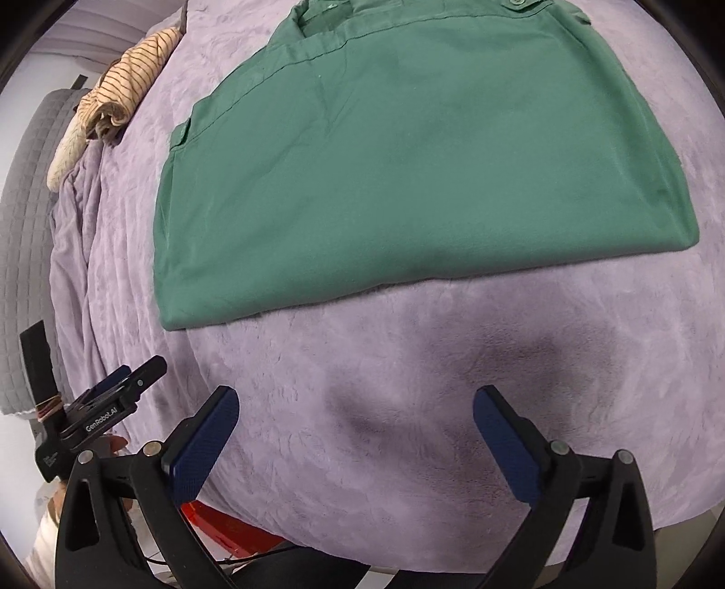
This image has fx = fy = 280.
Operator: Give me the depth of the green garment at pixel 408,159.
Robot: 14.8 centimetres
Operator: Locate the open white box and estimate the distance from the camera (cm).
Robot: I can't see the open white box here.
Operator: quick check: the point at 443,500 or the point at 268,524 closer to cam?
Robot: the point at 443,500
